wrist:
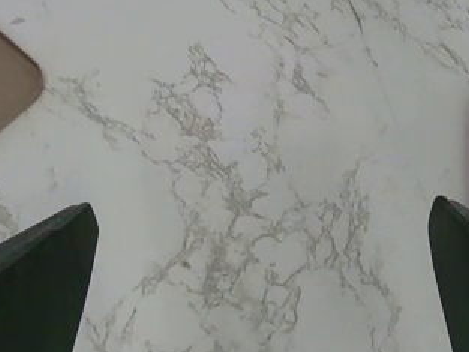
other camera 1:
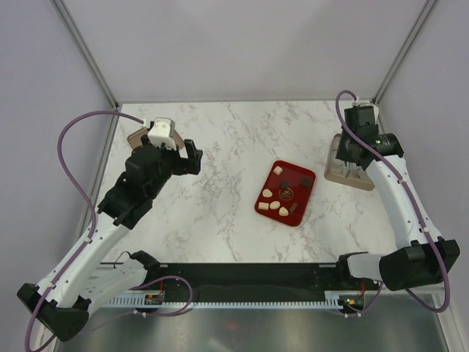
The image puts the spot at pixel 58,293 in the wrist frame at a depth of 5.0 in.
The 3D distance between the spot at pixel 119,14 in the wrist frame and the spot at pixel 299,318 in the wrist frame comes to 11.6 in.
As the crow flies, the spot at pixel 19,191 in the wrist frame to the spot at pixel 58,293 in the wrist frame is 13.4 in.
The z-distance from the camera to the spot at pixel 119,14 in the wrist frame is 20.1 in.
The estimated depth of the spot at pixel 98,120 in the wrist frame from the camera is 18.6 in.
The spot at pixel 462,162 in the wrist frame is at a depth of 19.3 in.
